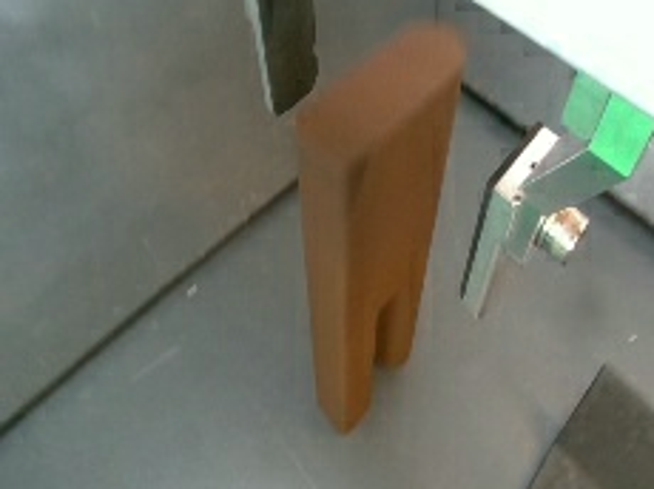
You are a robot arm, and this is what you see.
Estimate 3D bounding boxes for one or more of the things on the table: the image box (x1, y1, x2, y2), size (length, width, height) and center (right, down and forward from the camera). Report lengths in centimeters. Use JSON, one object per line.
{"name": "brown wooden block", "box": [296, 26, 463, 432], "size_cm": [6.3, 2.3, 15.0], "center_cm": [2.1, 1.3, 19.3]}

